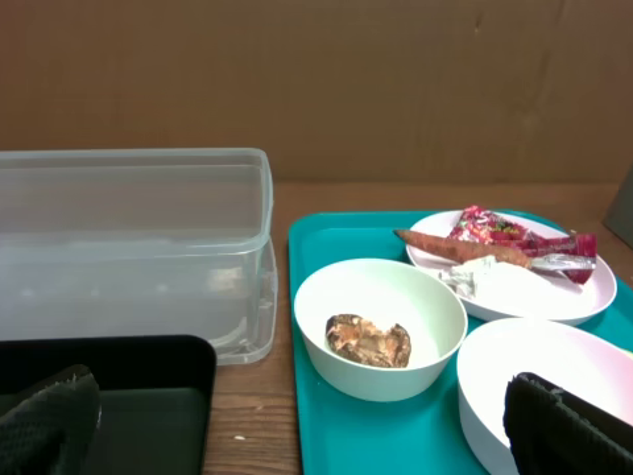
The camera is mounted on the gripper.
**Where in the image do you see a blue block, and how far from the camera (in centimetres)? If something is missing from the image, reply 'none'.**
none

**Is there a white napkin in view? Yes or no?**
Yes

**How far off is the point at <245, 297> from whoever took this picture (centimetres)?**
30.9 centimeters

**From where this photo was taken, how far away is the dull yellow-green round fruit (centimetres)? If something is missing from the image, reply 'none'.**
none

